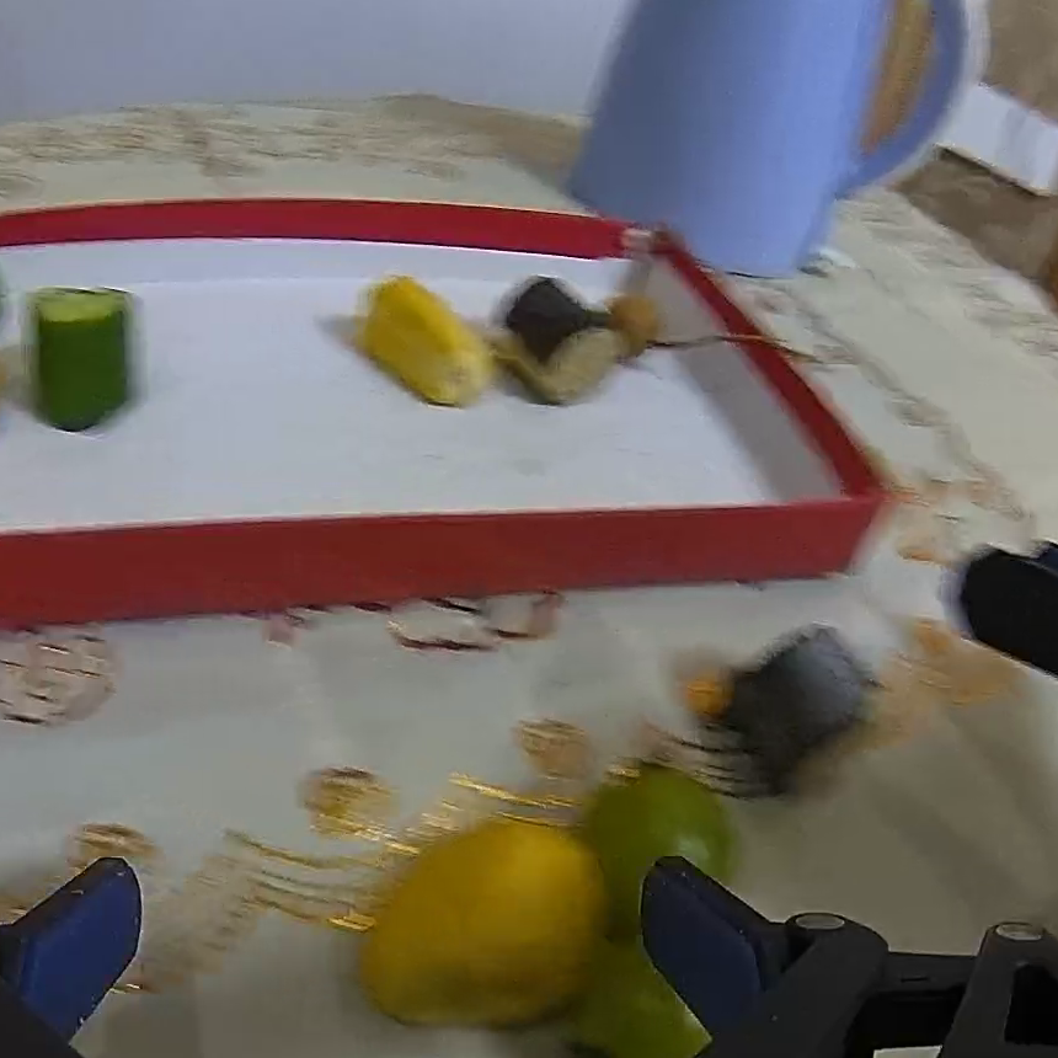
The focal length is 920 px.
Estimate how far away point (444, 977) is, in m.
0.153
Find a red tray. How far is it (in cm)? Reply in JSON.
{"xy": [308, 523], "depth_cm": 20.7}
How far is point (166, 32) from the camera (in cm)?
90.7
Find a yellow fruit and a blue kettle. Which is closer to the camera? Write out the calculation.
Yellow fruit: at (492, 929), depth ~ 15.0 cm
Blue kettle: at (731, 107), depth ~ 40.1 cm
Compare the depths: 15.0 < 40.1
Closer to the camera: yellow fruit
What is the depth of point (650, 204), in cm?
45.3
